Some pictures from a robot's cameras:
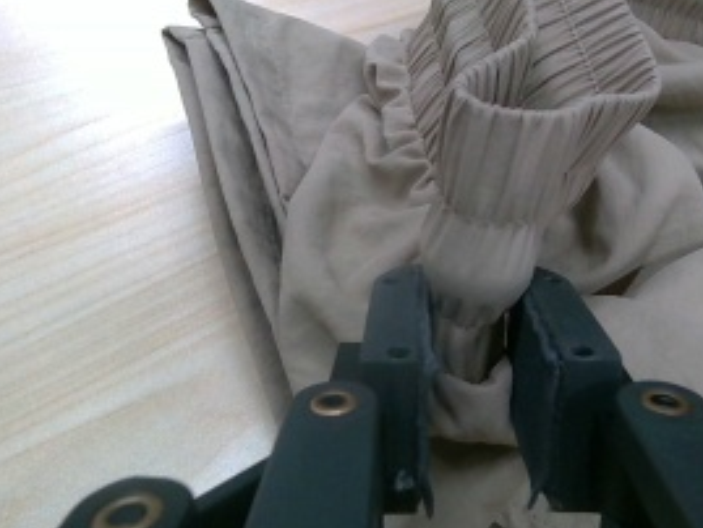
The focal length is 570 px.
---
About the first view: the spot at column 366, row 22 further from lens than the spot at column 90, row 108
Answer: yep
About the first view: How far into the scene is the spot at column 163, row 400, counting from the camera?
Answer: The depth is 155 millimetres.
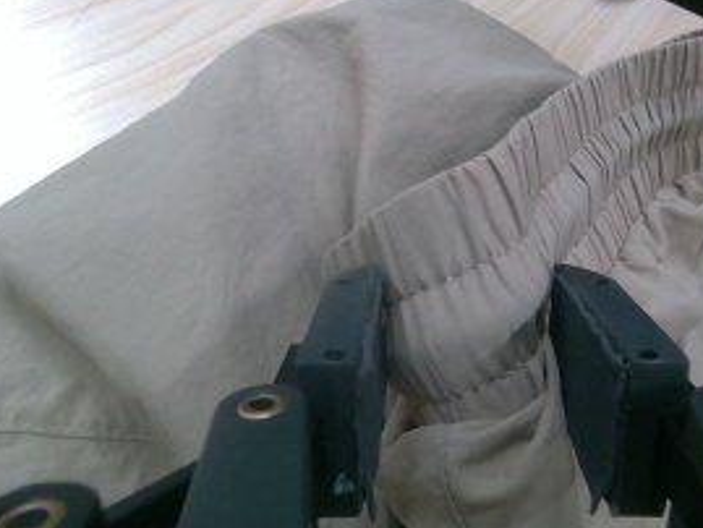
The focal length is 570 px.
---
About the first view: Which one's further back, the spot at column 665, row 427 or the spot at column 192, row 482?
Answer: the spot at column 192, row 482
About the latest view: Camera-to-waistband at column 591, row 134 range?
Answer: The waistband at column 591, row 134 sits about 153 millimetres away.
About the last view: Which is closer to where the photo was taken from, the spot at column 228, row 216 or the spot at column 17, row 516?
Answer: Pretty sure it's the spot at column 17, row 516.
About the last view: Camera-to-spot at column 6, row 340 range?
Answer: That's 145 millimetres.
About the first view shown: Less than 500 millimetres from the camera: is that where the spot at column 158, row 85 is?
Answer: yep
